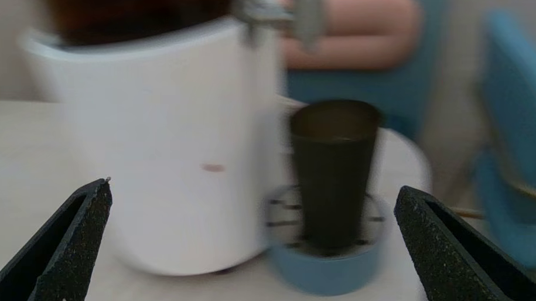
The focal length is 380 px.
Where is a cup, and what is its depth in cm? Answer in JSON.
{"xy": [333, 124], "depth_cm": 34.1}
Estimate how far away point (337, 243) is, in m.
0.357
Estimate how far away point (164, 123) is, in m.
0.302
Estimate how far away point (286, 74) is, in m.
1.251
